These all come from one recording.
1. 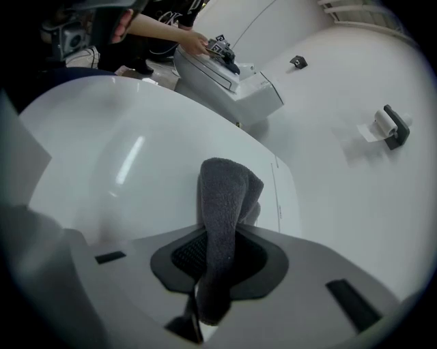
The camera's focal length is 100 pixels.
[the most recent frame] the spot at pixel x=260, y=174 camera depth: 8.5 inches
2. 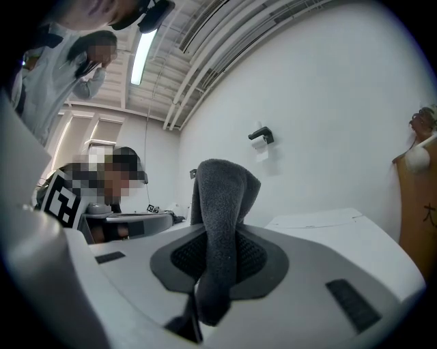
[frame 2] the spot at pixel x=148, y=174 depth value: 80.8 inches
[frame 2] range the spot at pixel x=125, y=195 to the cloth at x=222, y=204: 100.2 inches
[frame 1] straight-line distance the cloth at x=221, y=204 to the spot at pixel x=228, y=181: 0.9 inches
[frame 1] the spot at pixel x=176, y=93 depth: 5.5 inches
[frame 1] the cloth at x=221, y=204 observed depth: 3.8 inches
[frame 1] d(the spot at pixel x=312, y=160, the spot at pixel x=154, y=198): 24.9 inches
